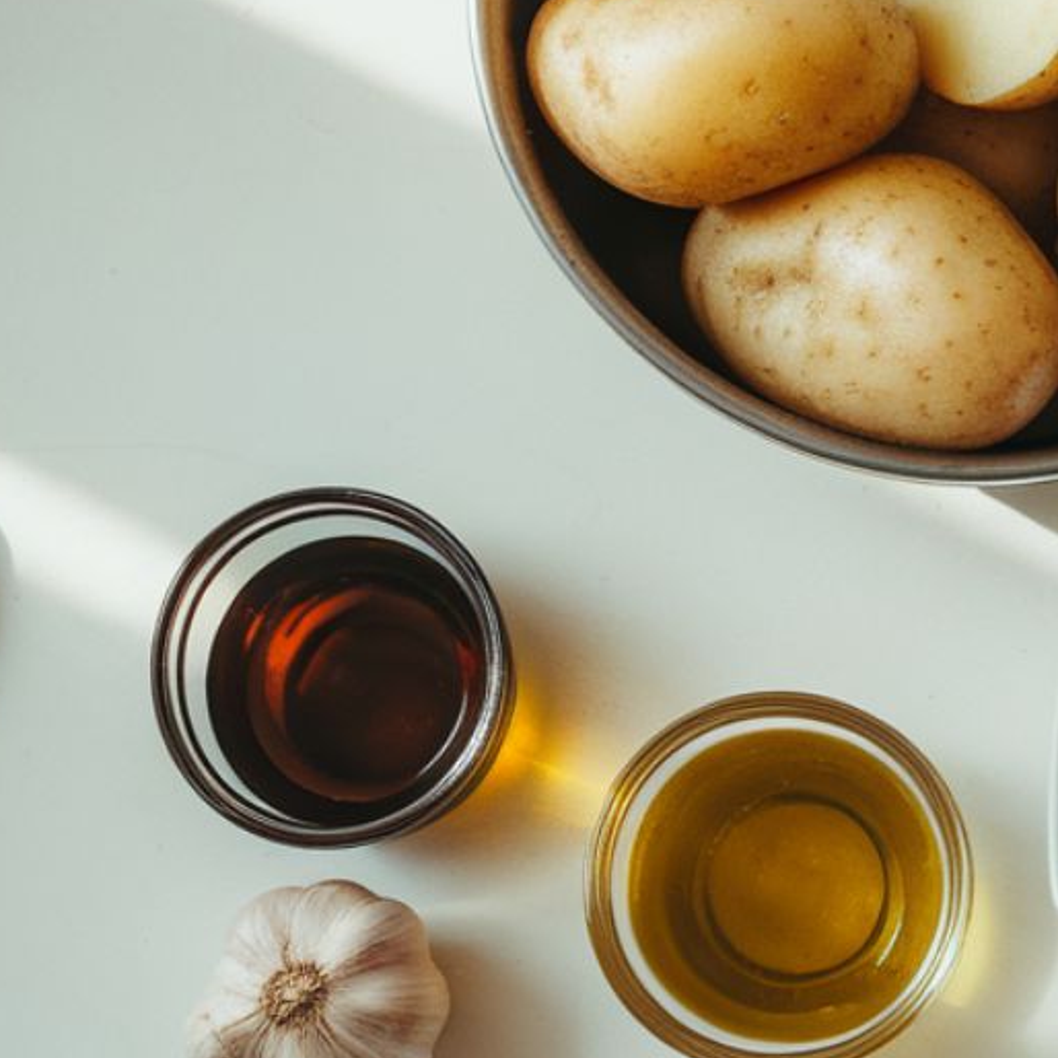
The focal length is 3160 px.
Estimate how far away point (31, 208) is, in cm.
74.0
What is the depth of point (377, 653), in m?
0.741
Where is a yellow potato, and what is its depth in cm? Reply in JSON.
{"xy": [882, 305], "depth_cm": 65.4}
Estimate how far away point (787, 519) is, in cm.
73.3
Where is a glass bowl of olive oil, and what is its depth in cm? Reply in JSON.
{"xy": [779, 886], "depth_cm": 74.0}
